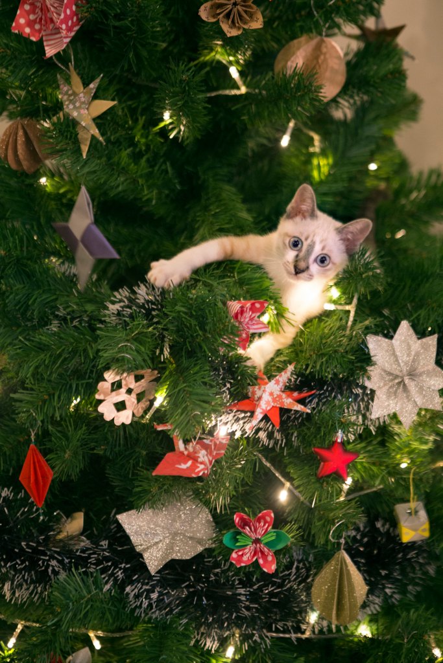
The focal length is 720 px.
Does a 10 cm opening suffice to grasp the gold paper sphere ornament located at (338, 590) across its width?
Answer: yes
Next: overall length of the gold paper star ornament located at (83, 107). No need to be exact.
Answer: 9 cm
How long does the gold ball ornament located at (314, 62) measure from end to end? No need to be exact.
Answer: 8 cm
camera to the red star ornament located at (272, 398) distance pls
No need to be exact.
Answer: 68 cm
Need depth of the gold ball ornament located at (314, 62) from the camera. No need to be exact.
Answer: 79 cm
